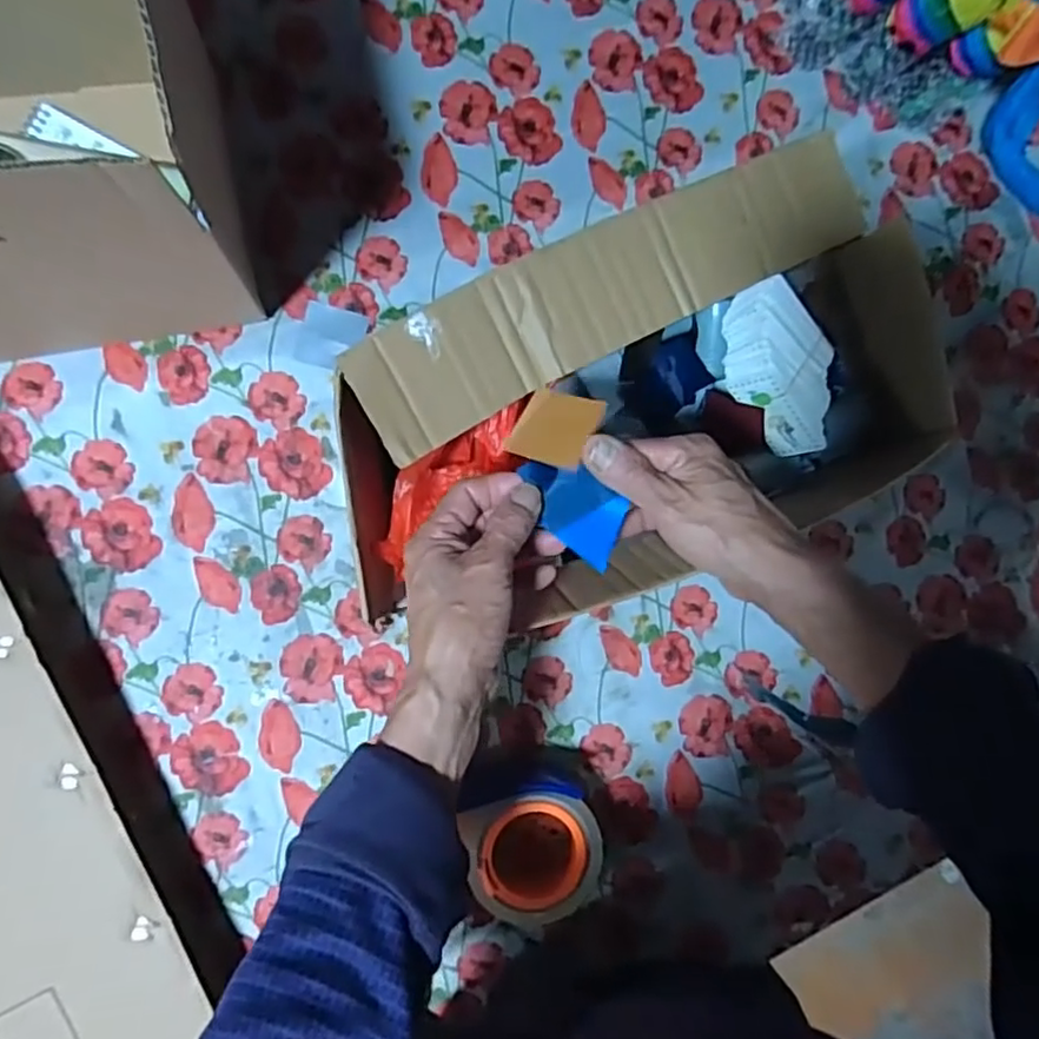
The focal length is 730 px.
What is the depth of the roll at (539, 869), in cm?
52.9
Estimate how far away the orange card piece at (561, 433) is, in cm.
42.3
